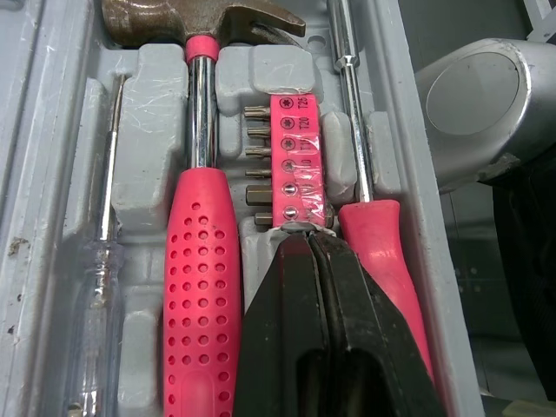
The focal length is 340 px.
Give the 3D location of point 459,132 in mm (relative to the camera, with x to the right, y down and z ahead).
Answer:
(120, -51, 226)

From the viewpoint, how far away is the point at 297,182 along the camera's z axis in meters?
0.105

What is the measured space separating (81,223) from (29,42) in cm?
6.6

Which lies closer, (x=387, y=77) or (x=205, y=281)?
(x=205, y=281)

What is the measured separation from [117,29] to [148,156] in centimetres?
5.4

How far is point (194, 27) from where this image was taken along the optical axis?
0.395ft

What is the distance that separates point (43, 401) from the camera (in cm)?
8.3

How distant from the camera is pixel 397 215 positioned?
10.5 cm

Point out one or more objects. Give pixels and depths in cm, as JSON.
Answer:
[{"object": "pink bit strip", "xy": [291, 148], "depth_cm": 10.9}, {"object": "pink-handled screwdriver", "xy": [378, 252], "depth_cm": 9.9}, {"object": "hammer", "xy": [201, 287], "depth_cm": 9.3}]

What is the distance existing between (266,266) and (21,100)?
0.092 m

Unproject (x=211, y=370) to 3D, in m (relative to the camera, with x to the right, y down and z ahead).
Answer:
(-0.017, 0.041, 0.087)

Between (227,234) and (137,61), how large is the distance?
68 millimetres

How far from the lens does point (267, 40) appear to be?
0.130 meters

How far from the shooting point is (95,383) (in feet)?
0.290

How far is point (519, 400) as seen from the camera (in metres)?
0.224

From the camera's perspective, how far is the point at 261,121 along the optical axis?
117mm

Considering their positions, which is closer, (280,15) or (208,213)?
(208,213)
